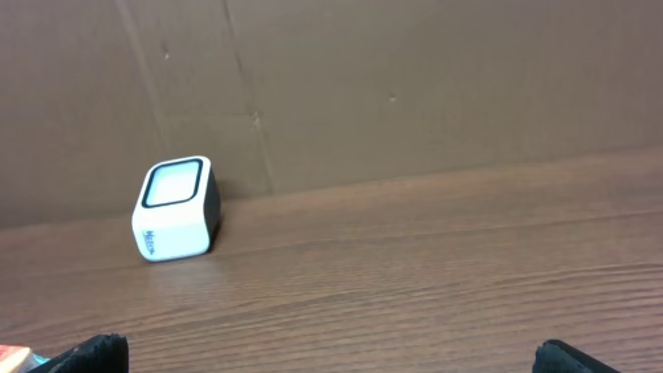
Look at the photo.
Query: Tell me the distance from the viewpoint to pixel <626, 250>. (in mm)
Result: approx. 390 mm
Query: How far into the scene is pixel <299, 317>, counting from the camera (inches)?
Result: approx. 15.2 in
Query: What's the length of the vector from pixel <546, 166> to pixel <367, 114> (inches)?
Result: approx. 9.8 in
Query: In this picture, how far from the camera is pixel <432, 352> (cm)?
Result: approx. 32.2 cm
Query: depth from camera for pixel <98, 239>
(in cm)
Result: approx. 61.8 cm
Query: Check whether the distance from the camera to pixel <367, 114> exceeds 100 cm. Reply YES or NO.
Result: NO
